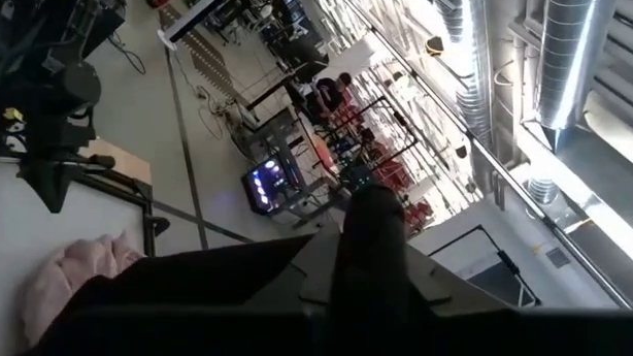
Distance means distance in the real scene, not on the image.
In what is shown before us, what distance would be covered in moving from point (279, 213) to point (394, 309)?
12.243 ft

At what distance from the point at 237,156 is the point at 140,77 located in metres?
1.322

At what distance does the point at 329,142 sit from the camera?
435.8cm

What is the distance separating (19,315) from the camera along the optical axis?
541mm

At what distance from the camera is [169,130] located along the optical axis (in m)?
3.127

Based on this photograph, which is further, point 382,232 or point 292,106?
point 292,106

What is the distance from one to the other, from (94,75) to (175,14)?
475.2 centimetres

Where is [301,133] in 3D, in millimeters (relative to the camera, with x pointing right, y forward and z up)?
(-183, 4118, 541)

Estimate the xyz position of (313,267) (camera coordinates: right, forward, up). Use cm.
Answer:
(-0.1, 7.0, -1.9)

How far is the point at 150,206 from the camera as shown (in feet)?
3.093

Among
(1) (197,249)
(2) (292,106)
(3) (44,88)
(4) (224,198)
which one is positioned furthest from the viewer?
(2) (292,106)

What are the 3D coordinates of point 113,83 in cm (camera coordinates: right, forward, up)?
(-171.3, 283.0, 80.1)

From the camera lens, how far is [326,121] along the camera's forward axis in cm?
442.1

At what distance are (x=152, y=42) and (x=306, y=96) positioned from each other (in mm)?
1908

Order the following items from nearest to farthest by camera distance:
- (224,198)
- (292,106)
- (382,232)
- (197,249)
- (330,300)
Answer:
(330,300) < (382,232) < (197,249) < (224,198) < (292,106)

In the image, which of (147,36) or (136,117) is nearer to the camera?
(136,117)

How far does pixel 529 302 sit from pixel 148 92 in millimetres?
4123

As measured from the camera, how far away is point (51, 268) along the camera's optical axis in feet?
1.781

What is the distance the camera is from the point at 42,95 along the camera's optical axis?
1.696 feet

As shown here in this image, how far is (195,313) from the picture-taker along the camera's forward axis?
0.116ft

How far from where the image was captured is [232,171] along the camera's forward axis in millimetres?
3719

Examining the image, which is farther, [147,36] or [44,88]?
[147,36]

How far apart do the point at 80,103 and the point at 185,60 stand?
4.276 meters
